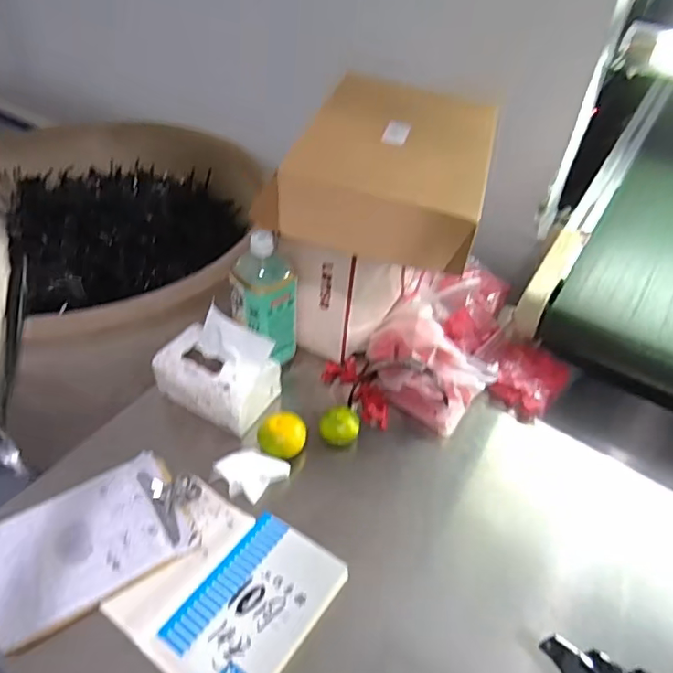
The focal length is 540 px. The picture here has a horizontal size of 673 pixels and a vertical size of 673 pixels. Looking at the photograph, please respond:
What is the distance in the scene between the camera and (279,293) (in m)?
0.736

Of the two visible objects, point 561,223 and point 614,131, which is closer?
point 561,223

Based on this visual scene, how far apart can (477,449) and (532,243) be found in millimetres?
531

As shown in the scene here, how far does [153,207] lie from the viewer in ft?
4.090

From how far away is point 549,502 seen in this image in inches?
26.76

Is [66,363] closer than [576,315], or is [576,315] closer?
[576,315]

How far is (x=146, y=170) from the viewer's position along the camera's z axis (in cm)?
146.3

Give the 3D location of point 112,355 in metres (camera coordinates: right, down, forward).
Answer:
(-0.442, 0.037, 1.054)

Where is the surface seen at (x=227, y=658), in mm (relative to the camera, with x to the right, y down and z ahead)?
(-108, 319, 529)

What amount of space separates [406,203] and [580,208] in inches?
17.07

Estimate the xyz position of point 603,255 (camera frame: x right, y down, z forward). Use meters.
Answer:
(0.428, -0.130, 0.860)

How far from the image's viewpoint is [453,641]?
580 millimetres

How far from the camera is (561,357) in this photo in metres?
0.831

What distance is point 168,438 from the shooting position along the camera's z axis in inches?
30.00

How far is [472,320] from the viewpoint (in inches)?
34.29

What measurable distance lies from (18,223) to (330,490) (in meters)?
0.959

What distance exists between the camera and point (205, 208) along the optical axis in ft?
4.910

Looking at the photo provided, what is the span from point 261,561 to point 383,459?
22.1 cm

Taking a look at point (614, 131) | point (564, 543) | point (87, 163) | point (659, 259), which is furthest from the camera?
point (87, 163)

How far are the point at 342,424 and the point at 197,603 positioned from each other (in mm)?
276

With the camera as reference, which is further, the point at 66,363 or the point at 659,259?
the point at 66,363

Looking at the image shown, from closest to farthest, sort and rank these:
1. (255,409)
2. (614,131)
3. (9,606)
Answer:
(9,606) < (255,409) < (614,131)
